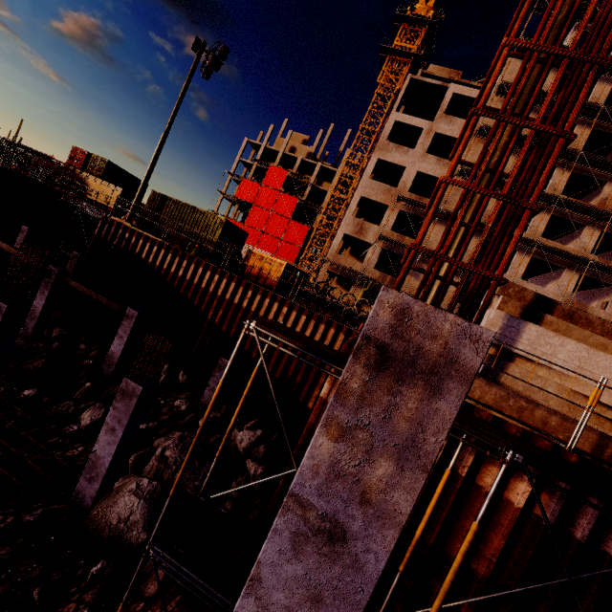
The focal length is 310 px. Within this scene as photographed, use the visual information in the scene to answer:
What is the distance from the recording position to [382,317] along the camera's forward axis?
5.41 feet

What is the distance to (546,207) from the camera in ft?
87.6

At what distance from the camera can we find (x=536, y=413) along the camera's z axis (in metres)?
6.51

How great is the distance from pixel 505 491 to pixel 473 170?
5929 millimetres

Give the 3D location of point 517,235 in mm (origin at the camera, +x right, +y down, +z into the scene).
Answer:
(1103, -366, 1594)

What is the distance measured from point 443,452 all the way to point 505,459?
5.95ft

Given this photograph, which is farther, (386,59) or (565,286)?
(386,59)

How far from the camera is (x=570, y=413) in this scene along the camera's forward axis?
8.14m

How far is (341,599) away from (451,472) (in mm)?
4932

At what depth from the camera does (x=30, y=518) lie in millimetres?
7391

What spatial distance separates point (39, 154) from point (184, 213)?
28.7 metres

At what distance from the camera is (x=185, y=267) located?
52.5 ft

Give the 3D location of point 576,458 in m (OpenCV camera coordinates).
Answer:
(4.55, 2.57, 5.15)

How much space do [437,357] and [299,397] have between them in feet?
44.2

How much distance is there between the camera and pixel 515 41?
1623 mm

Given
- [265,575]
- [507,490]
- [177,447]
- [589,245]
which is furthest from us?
[589,245]

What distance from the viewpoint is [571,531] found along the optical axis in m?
5.16

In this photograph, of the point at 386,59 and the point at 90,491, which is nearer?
the point at 90,491

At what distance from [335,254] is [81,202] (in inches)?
886

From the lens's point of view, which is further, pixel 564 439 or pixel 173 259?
pixel 173 259

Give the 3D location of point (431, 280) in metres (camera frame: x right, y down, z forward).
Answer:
(0.69, -0.14, 1.67)

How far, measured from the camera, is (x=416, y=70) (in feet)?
137

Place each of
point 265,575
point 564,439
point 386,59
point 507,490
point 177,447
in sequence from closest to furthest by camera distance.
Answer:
point 265,575 < point 507,490 < point 564,439 < point 177,447 < point 386,59
